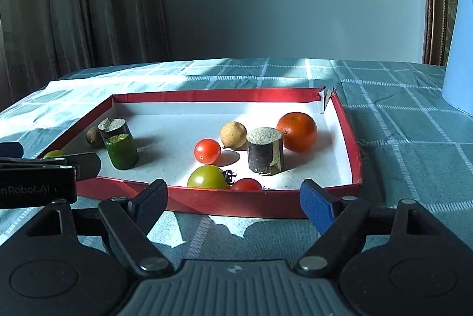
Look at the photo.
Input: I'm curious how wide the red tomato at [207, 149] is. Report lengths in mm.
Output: 26 mm
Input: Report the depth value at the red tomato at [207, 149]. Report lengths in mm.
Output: 260 mm
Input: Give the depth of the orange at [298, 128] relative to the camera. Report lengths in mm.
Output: 264 mm
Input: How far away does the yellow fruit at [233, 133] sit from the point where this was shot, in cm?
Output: 28.1 cm
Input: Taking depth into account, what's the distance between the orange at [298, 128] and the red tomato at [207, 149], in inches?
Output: 3.6 in
